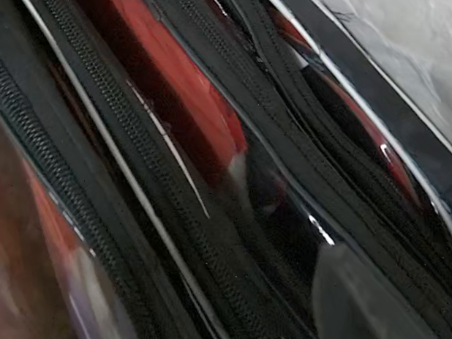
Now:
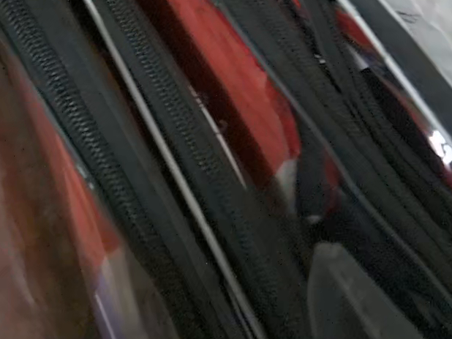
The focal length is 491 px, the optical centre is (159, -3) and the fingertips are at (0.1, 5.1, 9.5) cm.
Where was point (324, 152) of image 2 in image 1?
[264, 149]
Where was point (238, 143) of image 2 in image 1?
[187, 144]
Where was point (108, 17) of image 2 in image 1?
[61, 38]
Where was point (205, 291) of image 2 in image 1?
[160, 295]
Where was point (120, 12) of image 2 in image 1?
[71, 33]
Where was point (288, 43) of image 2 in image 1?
[226, 50]
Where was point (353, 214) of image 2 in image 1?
[297, 205]
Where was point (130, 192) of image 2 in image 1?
[85, 201]
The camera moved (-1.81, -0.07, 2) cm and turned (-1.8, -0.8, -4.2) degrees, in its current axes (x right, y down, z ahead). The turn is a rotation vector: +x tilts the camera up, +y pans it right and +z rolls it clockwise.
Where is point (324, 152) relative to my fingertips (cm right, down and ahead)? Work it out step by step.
Same point in image 1: (264, 149)
Lens distortion: small
With the camera's turn undone = (264, 149) rotated by (1.8, 0.8, 4.2) degrees = (259, 140)
Disparity in x = 259 - 324 = -65 px
Pixels from centre = 259 - 159 = 100 px
Depth = (focal length * move right - pixels from centre * move ahead) / disparity = (491 * (-1.81) - 100 * 2) / (-65) = (-888.71 - 200) / (-65) = -1088.71 / (-65) = 16.7 cm
Right of the camera: about 5.7 cm
Down from the camera: about 4.9 cm
From the fingertips = (right, down, depth) - fingertips = (5.7, 4.9, 16.7) - (0.1, 5.1, 9.5) = (5.6, -0.2, 7.2) cm
If I closed now, would that point be between the fingertips? no
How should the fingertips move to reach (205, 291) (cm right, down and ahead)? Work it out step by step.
Same point in image 1: (160, 295)
Lens distortion: small
With the camera's turn undone = (160, 295) rotated by (1.8, 0.8, 4.2) degrees = (146, 274)
Disparity in x = 146 - 205 = -59 px
Pixels from centre = 146 - 159 = -13 px
Depth = (focal length * move right - pixels from centre * move ahead) / disparity = (491 * (-1.81) - (-13) * 2) / (-59) = (-888.71 - (-26)) / (-59) = -862.71 / (-59) = 14.6 cm
Right of the camera: about 1.4 cm
Down from the camera: about 8.1 cm
From the fingertips = (right, down, depth) - fingertips = (1.4, 8.1, 14.6) - (0.1, 5.1, 9.5) = (1.3, 3.0, 5.1) cm
If I closed now, would that point be between the fingertips? no
